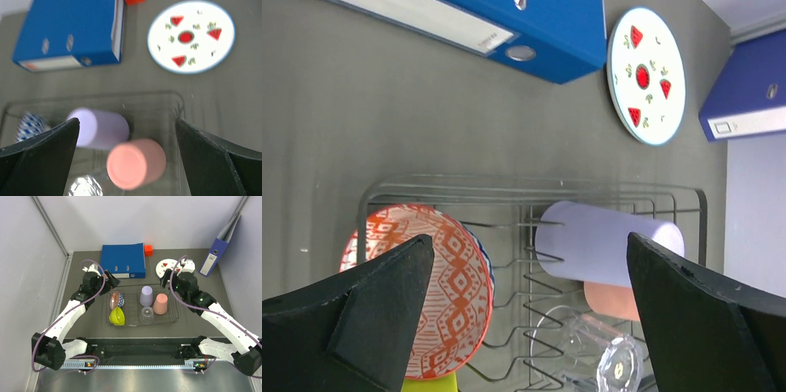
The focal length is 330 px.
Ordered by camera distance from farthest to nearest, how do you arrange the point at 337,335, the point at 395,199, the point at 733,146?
the point at 733,146 → the point at 395,199 → the point at 337,335

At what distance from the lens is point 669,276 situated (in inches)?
3.99

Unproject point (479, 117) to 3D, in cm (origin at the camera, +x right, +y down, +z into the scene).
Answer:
(-4.6, -8.1, 34.3)

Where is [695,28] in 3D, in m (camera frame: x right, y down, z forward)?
(0.335, -0.327, 0.642)

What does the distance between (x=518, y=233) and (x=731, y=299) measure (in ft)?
1.002

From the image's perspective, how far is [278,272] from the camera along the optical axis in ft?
0.786

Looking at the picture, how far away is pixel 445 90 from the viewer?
0.320 metres

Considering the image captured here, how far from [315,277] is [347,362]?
21.0 centimetres

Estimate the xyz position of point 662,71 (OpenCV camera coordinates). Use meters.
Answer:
(0.228, -0.206, 0.547)

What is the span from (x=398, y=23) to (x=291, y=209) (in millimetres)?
173

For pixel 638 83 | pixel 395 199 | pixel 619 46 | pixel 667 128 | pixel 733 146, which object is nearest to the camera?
pixel 395 199

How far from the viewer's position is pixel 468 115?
1.098 feet

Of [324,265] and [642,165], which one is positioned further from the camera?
[642,165]

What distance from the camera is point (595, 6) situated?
0.345 m

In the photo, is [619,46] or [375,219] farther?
[619,46]

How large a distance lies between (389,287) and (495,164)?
0.258m

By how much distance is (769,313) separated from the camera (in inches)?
2.40

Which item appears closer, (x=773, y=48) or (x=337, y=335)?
(x=337, y=335)

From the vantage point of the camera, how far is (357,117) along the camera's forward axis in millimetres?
272

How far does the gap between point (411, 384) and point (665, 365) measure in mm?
177

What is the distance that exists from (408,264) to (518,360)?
0.998ft

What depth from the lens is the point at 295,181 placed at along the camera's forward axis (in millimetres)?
246

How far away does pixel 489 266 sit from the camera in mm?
209
